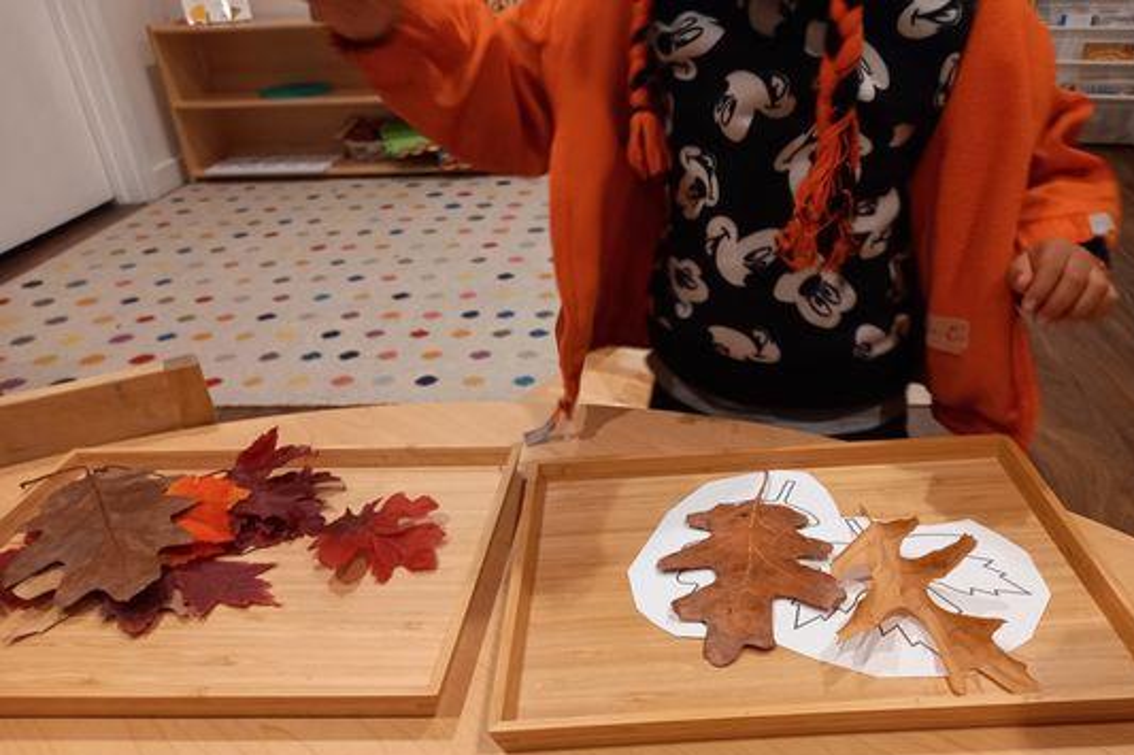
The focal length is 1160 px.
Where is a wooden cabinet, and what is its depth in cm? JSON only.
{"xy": [256, 120], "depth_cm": 339.9}
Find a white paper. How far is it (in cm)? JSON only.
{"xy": [818, 630], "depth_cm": 64.4}
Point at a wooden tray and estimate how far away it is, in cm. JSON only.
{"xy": [796, 694], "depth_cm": 60.9}
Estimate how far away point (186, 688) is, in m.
0.63
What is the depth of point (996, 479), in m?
0.76
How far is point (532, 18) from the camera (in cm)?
85.3
